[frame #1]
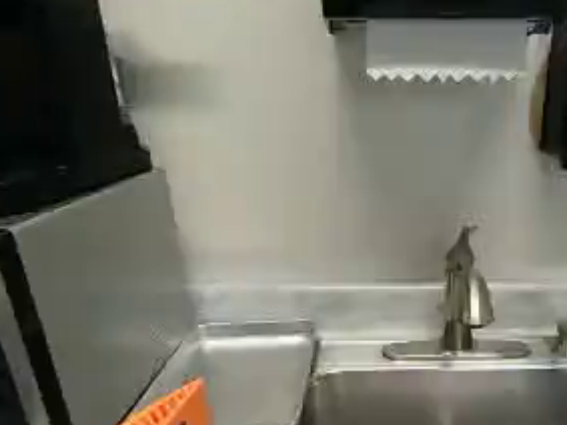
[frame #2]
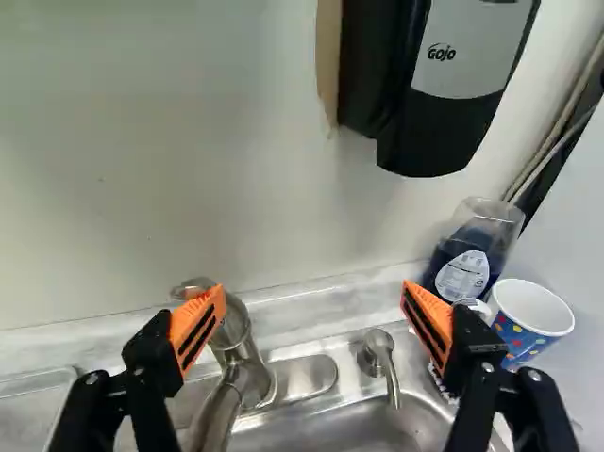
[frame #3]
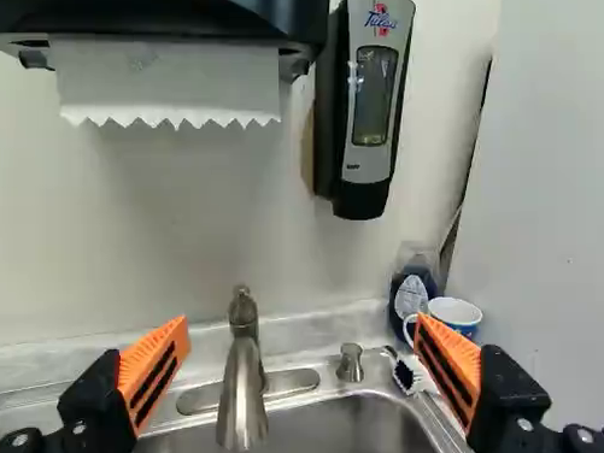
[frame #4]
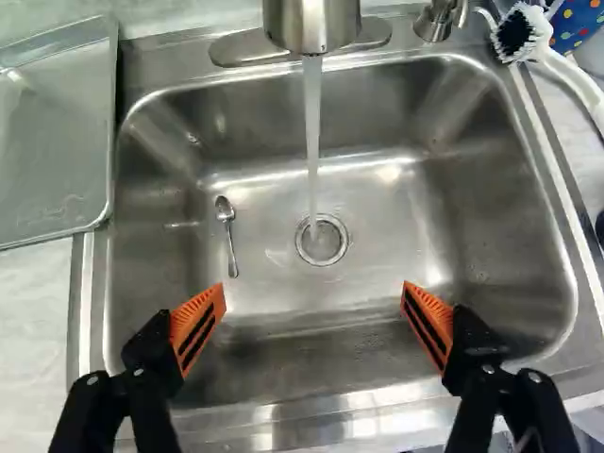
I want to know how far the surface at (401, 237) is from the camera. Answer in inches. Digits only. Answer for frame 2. 14.7
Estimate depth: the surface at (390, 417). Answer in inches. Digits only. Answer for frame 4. 9.2
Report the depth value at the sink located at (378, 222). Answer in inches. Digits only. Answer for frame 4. 19.1
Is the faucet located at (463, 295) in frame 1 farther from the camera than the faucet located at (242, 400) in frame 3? Yes
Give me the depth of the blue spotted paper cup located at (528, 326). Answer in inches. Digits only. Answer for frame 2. 10.2
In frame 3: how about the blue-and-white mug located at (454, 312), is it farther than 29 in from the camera No
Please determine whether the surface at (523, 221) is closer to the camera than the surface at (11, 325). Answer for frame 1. No
